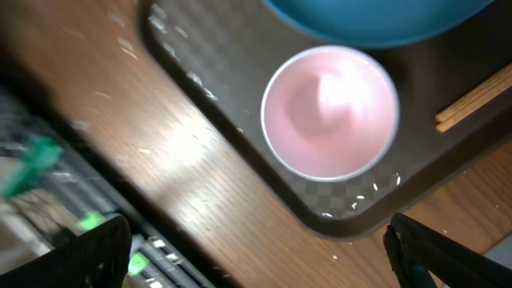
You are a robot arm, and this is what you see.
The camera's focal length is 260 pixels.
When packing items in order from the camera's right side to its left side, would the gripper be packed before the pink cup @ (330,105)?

no

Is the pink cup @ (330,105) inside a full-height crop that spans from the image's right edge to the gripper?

yes

